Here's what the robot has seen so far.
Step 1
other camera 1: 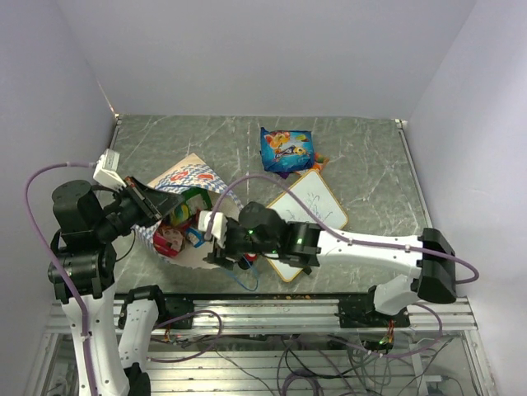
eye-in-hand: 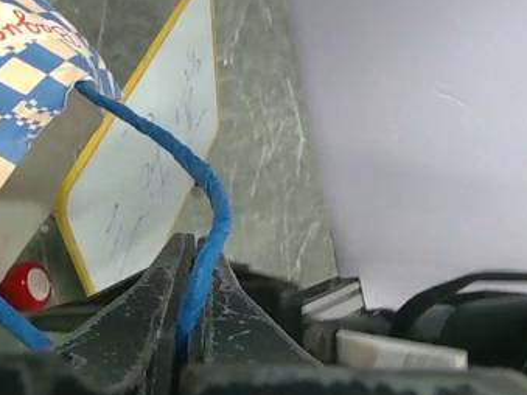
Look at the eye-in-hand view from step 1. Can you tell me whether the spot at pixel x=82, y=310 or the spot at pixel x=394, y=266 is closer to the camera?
The spot at pixel x=82, y=310
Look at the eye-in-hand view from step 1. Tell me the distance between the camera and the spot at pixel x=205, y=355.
About 7.9 centimeters
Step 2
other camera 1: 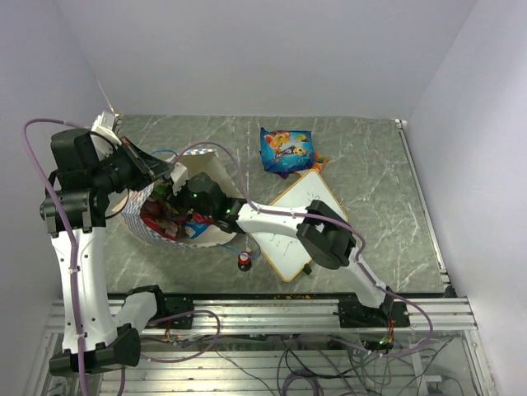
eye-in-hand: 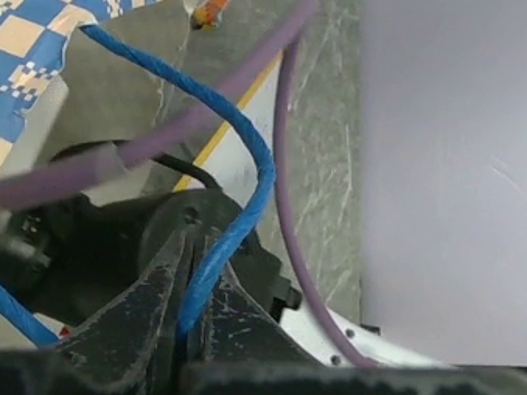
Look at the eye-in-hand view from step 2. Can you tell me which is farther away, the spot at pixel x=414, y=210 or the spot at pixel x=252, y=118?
The spot at pixel x=414, y=210
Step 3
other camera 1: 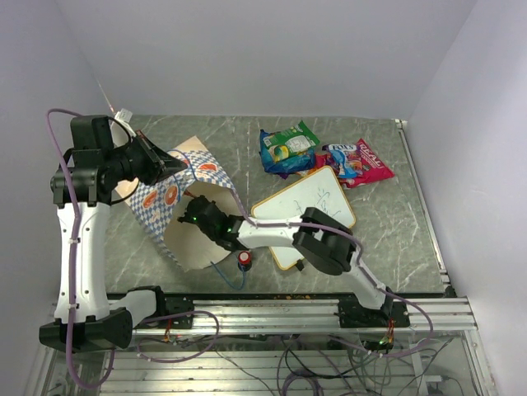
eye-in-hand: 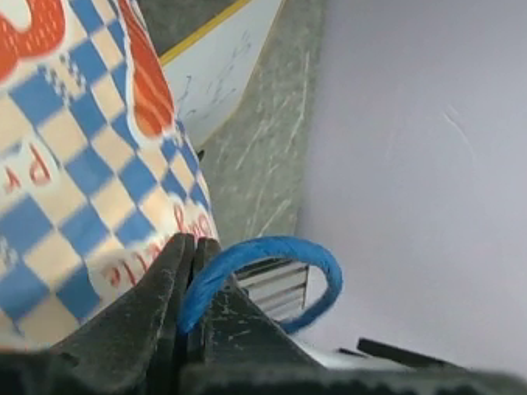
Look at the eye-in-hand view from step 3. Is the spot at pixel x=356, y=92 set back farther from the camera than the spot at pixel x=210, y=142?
Yes
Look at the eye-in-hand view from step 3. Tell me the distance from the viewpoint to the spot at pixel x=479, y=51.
About 85.7 centimeters
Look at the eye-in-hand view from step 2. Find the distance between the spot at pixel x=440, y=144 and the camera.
About 94.5 centimeters
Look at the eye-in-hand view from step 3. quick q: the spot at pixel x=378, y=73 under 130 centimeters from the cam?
Yes
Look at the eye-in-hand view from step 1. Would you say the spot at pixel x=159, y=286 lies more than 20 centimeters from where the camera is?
No
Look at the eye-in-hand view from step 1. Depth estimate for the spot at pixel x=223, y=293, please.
About 10.5 centimeters
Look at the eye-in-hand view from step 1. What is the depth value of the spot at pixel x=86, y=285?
About 44.3 centimeters
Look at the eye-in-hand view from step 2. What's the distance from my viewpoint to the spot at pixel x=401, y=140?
About 98.4 centimeters
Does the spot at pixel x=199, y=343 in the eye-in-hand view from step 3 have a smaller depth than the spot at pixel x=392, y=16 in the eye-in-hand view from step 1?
Yes
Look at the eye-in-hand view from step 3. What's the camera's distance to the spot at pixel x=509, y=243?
About 85.7 centimeters
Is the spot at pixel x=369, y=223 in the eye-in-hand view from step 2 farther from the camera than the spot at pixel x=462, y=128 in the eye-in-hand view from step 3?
Yes
